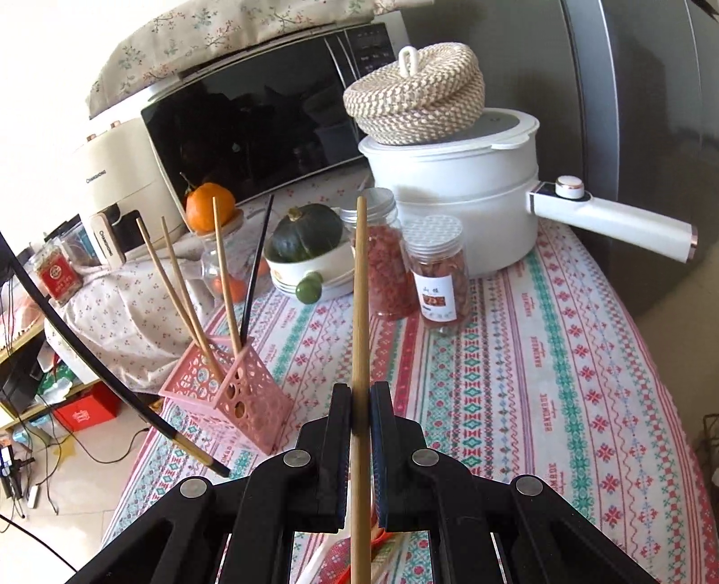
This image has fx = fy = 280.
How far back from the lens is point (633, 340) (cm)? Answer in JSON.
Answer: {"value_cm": 26.6}
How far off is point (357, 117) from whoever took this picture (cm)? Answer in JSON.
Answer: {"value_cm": 33.5}
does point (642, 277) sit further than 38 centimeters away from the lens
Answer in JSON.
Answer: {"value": true}
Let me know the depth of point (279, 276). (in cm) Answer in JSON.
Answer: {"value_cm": 44.6}
